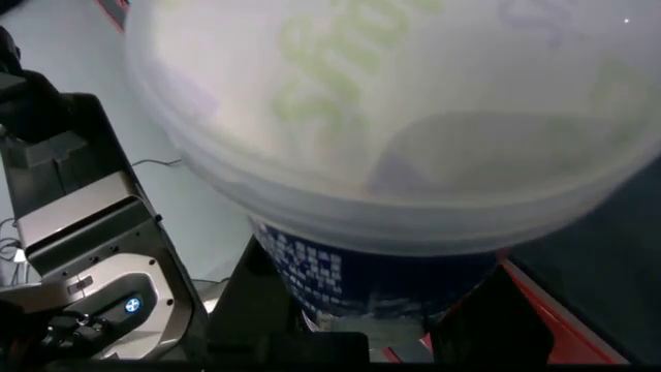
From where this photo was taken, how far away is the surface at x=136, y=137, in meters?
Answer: 1.511m.
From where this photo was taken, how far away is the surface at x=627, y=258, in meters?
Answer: 0.217m.
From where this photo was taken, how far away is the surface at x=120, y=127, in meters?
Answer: 1.550m.
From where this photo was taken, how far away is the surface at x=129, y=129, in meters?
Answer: 1.540m.
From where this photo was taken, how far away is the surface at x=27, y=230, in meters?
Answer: 0.424m.
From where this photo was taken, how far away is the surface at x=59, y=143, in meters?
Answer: 0.497m.
